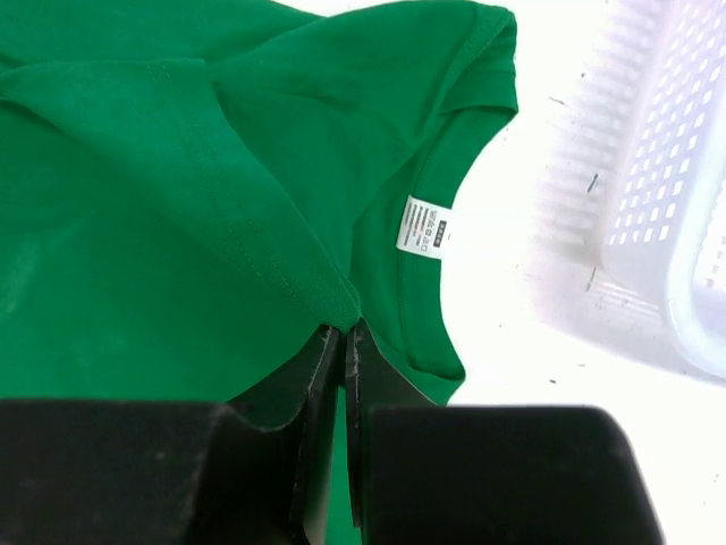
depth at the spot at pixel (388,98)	22.7 cm
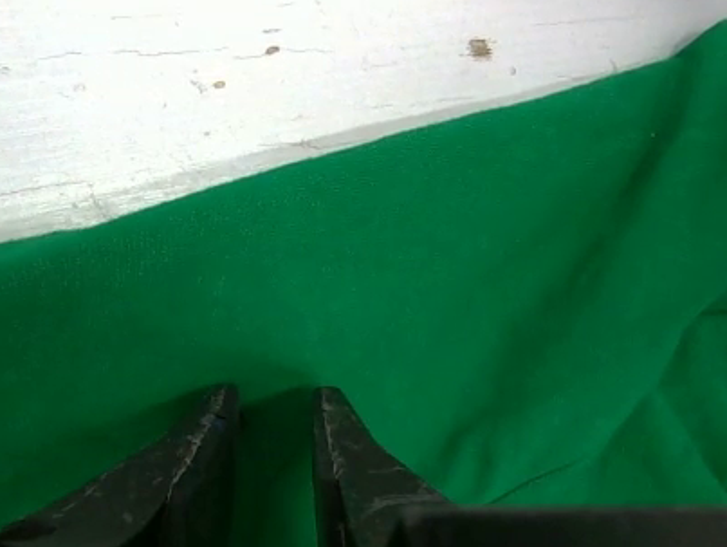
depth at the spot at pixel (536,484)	17.8 cm
